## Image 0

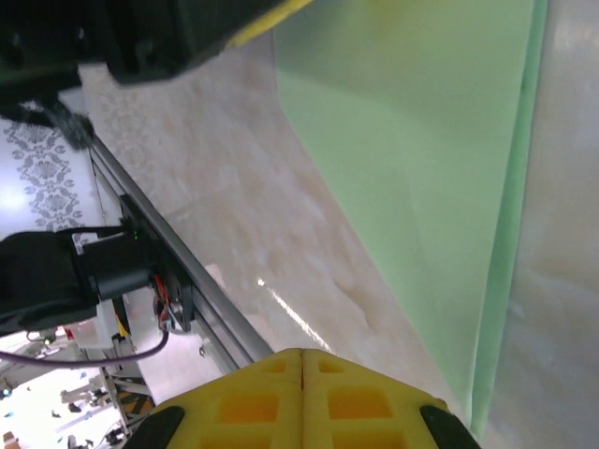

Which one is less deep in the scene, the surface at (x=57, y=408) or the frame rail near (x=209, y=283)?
Looks like the frame rail near (x=209, y=283).
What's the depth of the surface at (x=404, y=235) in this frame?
It's about 11.9 cm away.
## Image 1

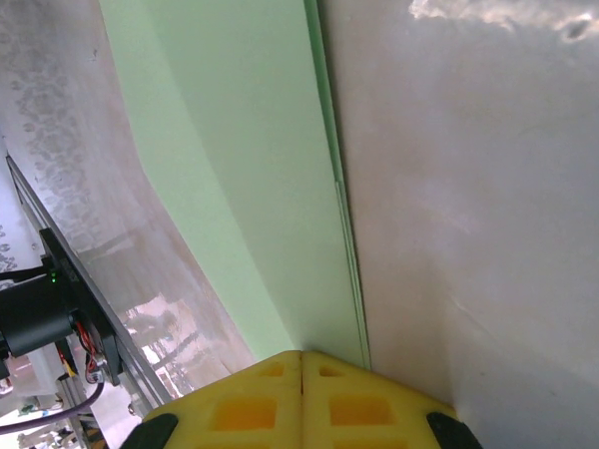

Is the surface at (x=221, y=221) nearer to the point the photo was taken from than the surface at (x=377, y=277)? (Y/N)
N
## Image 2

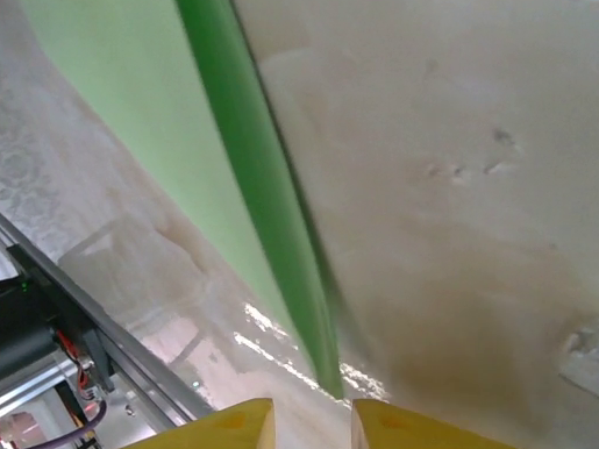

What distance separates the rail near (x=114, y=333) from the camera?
About 26.7 cm.
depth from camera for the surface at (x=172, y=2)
About 8.3 cm.
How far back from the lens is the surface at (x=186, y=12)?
Estimated at 8.1 cm.
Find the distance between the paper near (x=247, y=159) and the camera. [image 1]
About 8.7 cm.
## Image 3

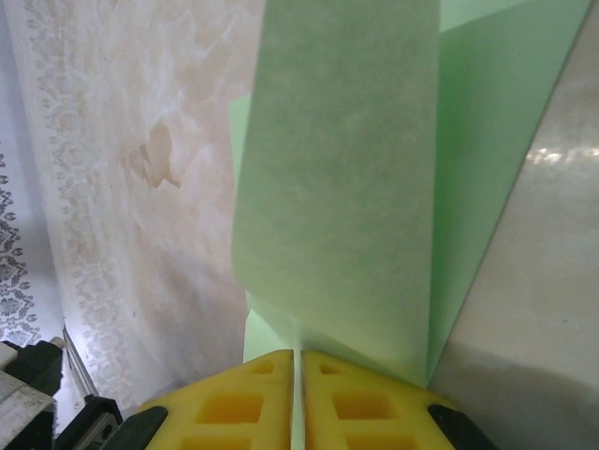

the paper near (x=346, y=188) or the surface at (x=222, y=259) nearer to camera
It's the paper near (x=346, y=188).
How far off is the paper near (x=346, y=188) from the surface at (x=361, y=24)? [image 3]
It comes to 2.7 cm.
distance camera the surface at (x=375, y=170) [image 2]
Close to 6.7 cm.
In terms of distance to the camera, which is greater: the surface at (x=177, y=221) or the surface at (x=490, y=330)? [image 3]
Probably the surface at (x=177, y=221).
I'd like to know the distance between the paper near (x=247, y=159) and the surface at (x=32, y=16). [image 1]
That's roughly 19.3 cm.
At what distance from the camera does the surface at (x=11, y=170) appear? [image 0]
About 55.0 cm from the camera.
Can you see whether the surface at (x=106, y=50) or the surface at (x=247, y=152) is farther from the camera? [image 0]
Looks like the surface at (x=247, y=152).
